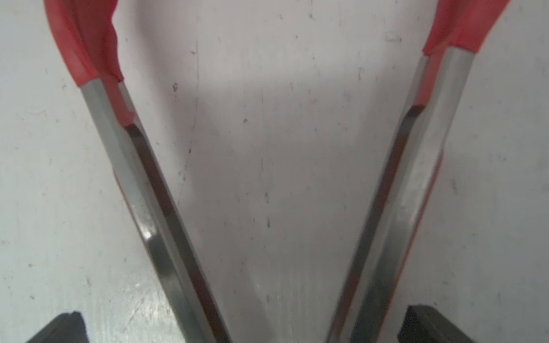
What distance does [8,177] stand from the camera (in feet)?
0.39

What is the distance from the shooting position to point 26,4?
4.42 inches

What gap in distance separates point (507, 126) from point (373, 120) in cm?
3.6

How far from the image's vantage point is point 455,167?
0.360ft

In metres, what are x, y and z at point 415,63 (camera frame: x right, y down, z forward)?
(0.042, -0.031, 0.107)

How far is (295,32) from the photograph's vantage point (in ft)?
0.36

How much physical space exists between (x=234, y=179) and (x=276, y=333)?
0.05m

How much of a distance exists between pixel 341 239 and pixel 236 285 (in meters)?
0.04

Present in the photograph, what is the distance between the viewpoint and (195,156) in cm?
11.4

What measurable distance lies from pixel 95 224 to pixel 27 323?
0.05 meters

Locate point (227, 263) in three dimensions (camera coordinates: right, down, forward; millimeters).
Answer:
(-17, 30, 115)

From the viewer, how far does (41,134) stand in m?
0.12

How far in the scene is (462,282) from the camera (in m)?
0.11

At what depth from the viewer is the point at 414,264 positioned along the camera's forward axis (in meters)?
0.11

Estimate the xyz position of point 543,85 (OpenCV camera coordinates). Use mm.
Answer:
(75, -24, 107)

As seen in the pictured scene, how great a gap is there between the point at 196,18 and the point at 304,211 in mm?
73

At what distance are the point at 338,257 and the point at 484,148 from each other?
52 mm

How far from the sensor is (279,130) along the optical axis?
111mm
